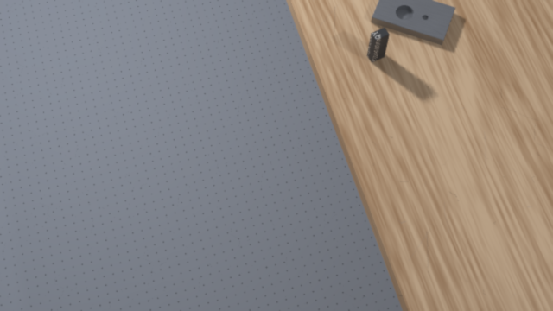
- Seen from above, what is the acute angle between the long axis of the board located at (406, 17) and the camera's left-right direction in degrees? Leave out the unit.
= 22
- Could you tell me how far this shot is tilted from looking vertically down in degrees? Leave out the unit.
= 26
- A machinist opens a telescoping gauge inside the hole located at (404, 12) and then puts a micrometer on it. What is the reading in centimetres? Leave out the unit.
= 2.5
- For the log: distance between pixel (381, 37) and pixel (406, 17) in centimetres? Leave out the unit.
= 9.5
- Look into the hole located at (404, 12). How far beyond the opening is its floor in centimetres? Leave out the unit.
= 0.8
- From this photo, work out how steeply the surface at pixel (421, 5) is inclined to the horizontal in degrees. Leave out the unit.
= 0
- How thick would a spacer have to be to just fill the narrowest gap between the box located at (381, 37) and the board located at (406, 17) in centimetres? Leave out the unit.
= 4.0
